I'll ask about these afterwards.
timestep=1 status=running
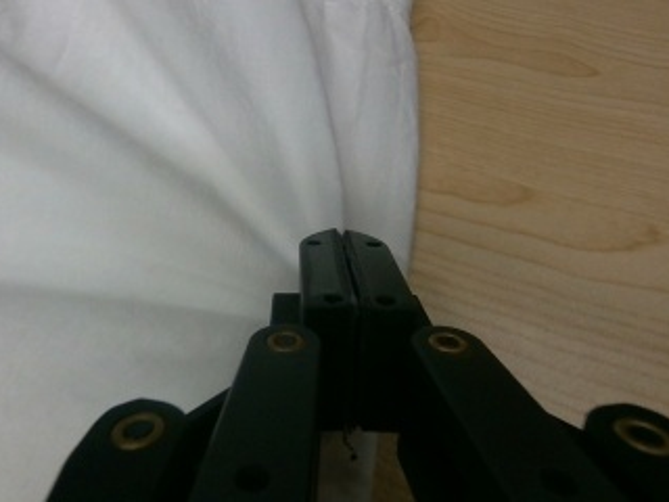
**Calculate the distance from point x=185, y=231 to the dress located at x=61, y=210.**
36mm

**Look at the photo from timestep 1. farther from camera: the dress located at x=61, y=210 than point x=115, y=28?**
no

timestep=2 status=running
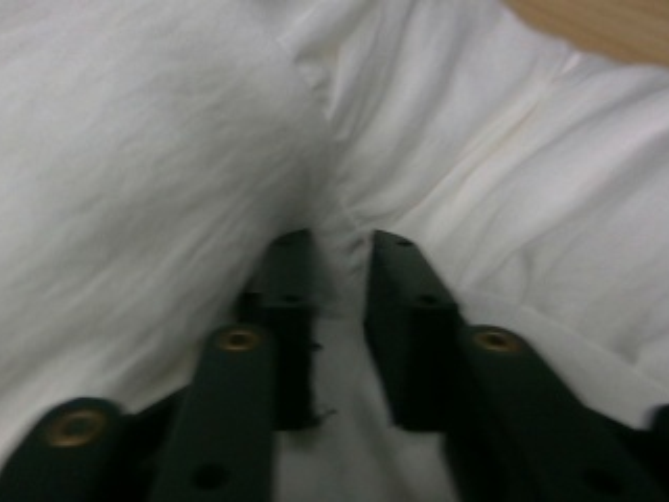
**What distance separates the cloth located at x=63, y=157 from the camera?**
116mm

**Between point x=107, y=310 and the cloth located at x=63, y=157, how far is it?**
46mm

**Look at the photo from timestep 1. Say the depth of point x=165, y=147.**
126mm

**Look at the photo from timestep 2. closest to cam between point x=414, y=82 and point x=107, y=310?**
point x=107, y=310

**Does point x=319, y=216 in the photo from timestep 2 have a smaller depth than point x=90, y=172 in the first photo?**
no

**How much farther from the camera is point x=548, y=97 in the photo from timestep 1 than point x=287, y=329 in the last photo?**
67mm

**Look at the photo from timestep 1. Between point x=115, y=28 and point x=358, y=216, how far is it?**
117mm

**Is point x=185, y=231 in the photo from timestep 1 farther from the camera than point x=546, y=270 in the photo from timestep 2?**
no

